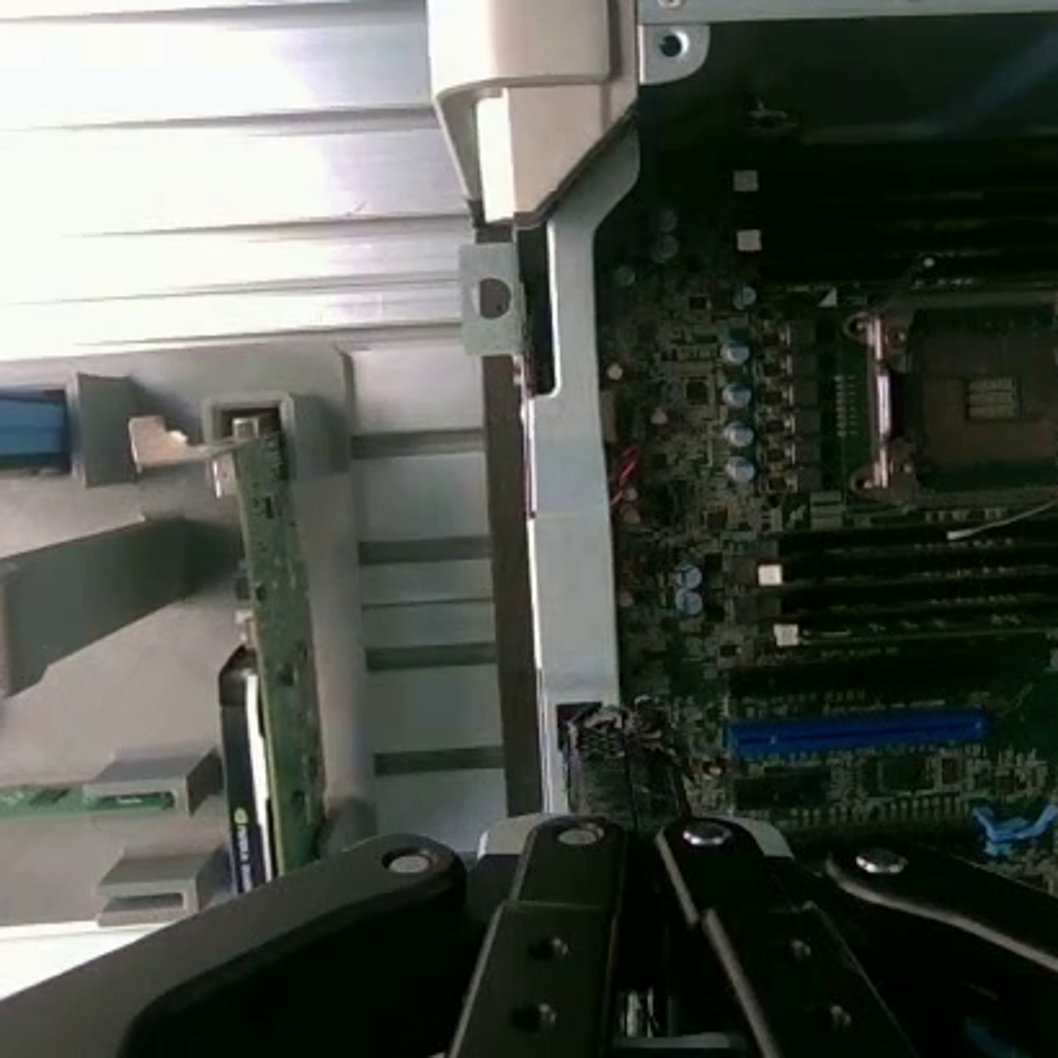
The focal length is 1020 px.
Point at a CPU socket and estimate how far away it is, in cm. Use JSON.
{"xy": [981, 375], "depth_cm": 36.1}
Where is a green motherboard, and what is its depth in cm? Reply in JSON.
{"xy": [987, 458], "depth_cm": 36.2}
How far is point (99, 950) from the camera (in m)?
0.38
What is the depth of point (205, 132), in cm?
36.7
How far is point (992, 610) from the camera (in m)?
0.36
